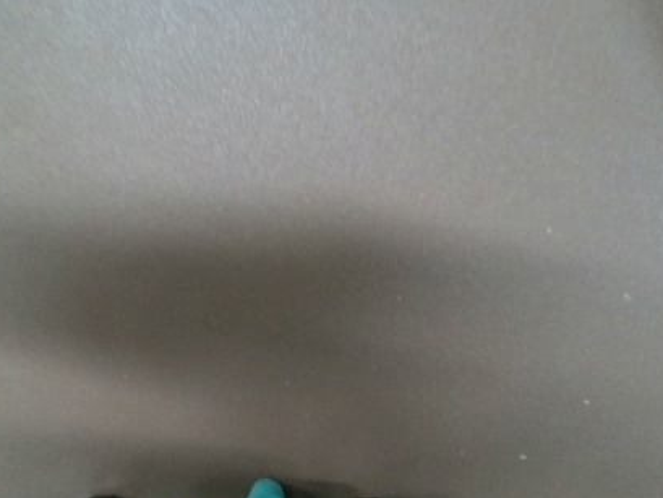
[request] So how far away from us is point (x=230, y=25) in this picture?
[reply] Somewhere near 13.2cm.
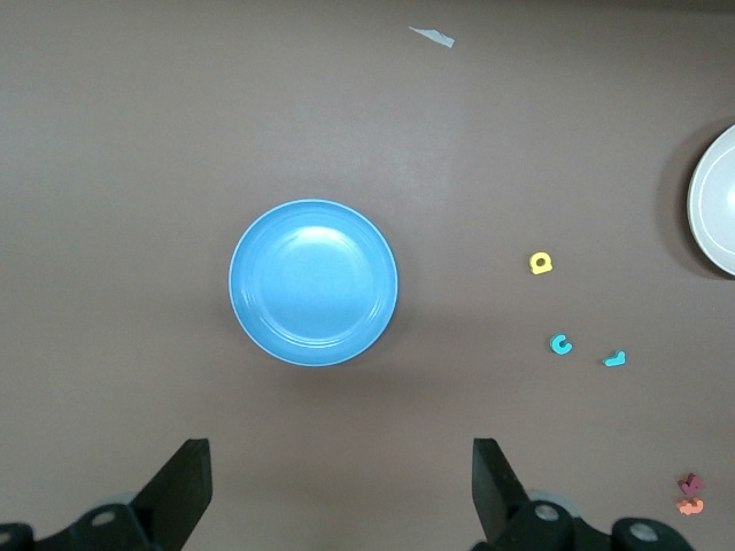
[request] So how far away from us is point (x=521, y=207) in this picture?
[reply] Somewhere near 53.6cm.
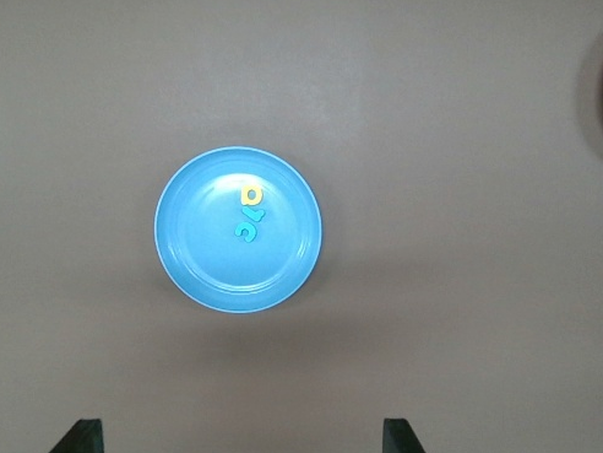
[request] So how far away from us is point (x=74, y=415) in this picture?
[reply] Somewhere near 60.2cm.
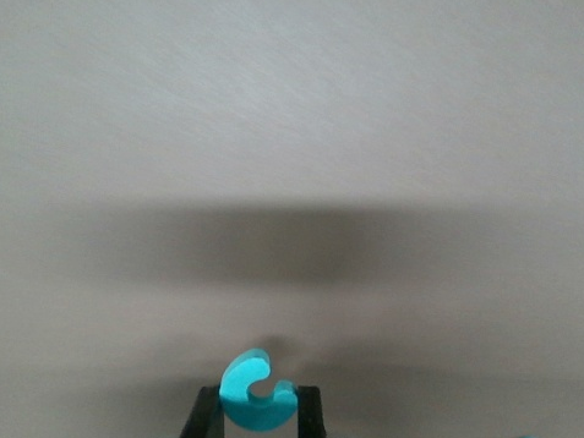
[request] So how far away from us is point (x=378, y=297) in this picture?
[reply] Somewhere near 17.8cm.
